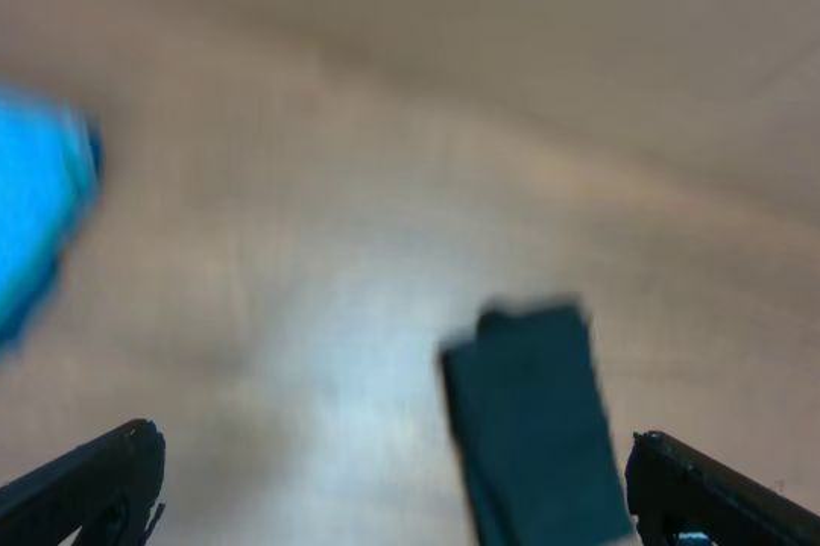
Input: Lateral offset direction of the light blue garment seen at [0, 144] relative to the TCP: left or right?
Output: left
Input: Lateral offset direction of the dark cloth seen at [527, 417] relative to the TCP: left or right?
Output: right
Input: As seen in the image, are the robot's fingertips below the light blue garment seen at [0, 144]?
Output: yes
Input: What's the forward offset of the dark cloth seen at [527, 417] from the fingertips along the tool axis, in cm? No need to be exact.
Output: 31
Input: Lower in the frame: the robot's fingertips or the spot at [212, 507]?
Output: the spot at [212, 507]
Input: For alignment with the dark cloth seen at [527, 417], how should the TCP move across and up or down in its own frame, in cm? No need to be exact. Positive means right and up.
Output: [13, -27]
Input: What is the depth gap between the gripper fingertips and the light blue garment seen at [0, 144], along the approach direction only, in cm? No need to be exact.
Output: 31
